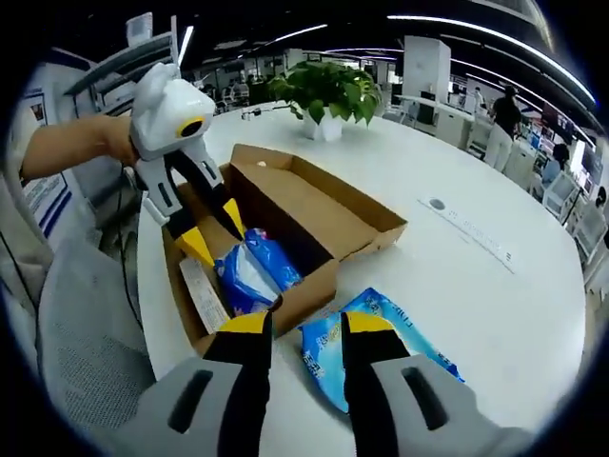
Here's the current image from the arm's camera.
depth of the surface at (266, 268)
Somewhere near 0.232 m.
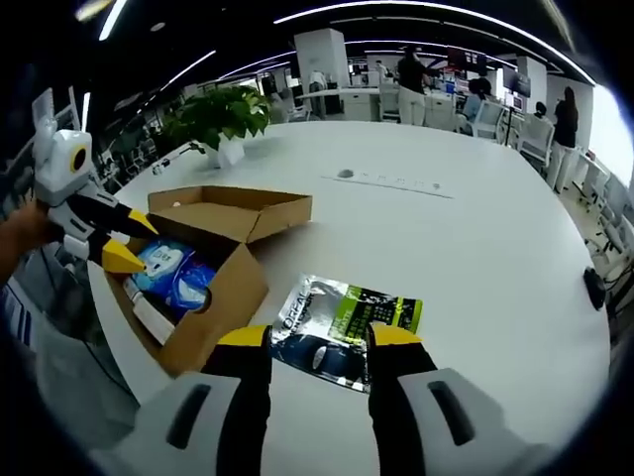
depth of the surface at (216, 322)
Somewhere near 0.181 m.
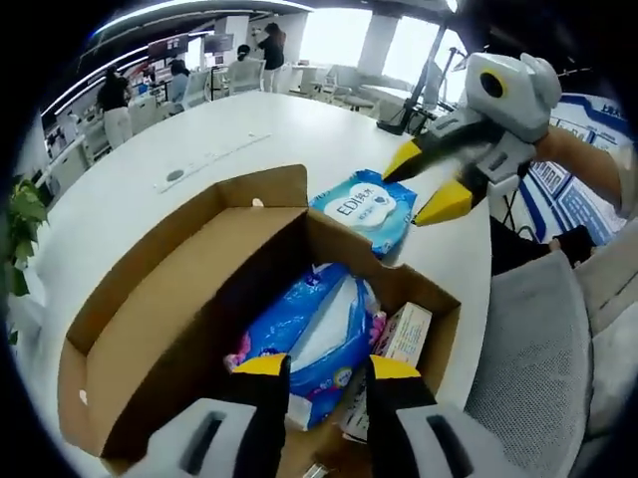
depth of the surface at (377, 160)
Somewhere near 0.436 m.
